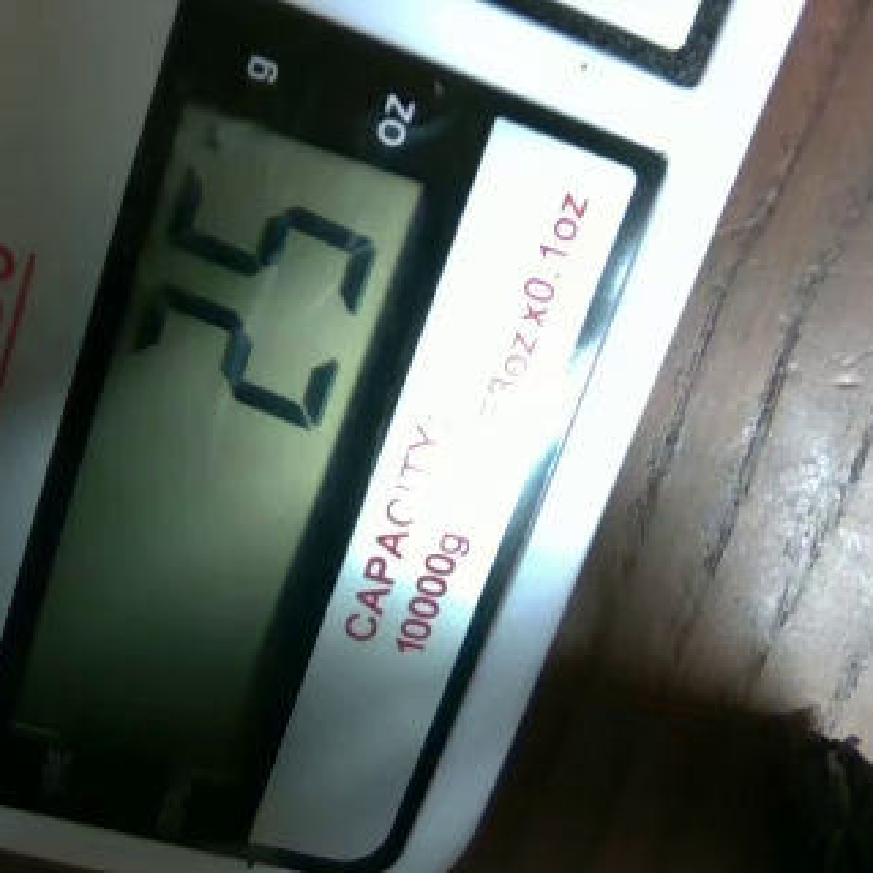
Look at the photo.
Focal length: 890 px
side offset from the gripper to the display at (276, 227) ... Left 0.6cm.
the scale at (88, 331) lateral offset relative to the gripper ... Left 2.1cm.
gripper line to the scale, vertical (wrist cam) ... Up 5.3cm.
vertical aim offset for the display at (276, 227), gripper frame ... Up 6.0cm.
